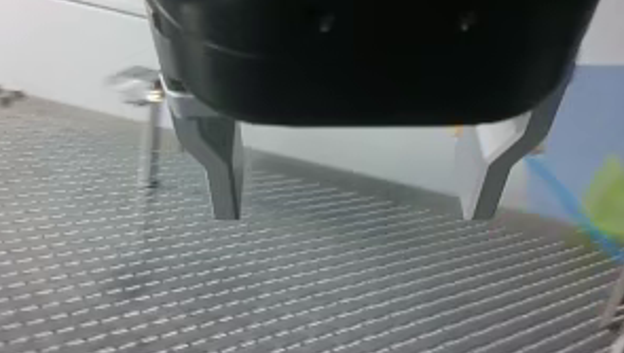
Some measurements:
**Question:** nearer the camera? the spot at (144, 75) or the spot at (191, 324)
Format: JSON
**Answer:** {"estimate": "spot at (191, 324)"}

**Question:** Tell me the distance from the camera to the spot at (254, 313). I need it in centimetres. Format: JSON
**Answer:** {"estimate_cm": 46}

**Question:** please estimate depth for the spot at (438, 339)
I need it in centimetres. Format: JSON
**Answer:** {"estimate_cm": 47}

